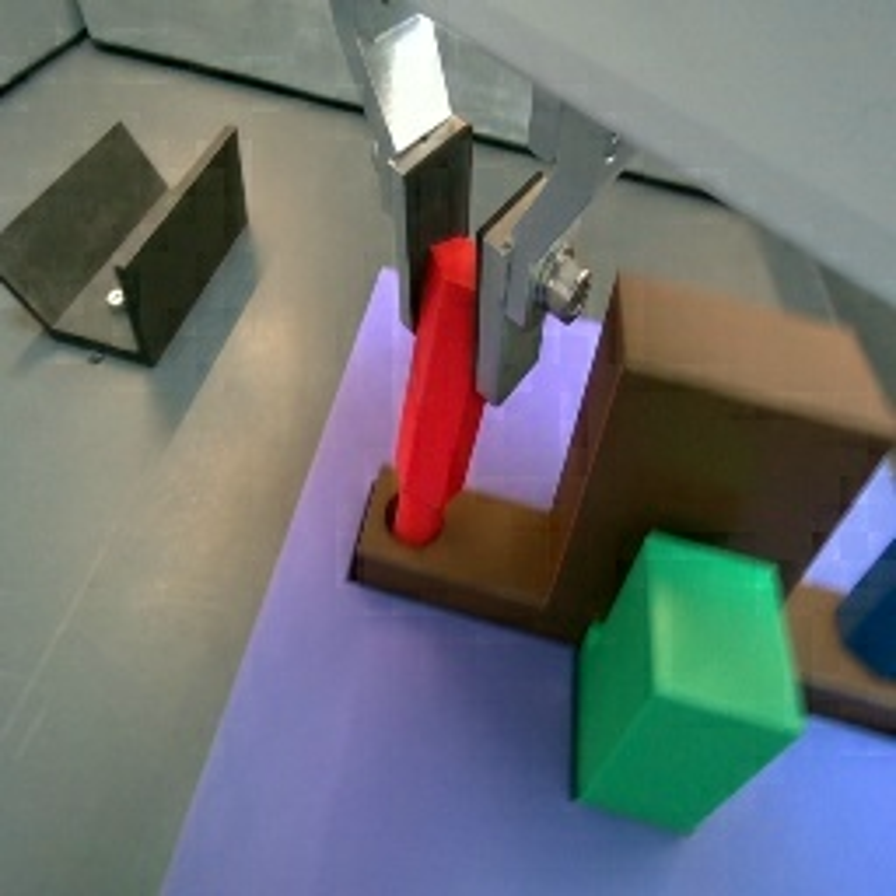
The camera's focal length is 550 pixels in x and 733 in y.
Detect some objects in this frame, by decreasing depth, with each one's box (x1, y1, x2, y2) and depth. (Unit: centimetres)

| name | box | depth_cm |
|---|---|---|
| black metal bracket | [0, 122, 245, 364] | 32.7 |
| blue object | [836, 539, 896, 679] | 16.2 |
| brown block | [788, 584, 896, 732] | 16.2 |
| blue object | [164, 276, 896, 896] | 15.1 |
| brown block | [357, 276, 896, 640] | 11.9 |
| green block | [578, 532, 805, 833] | 11.0 |

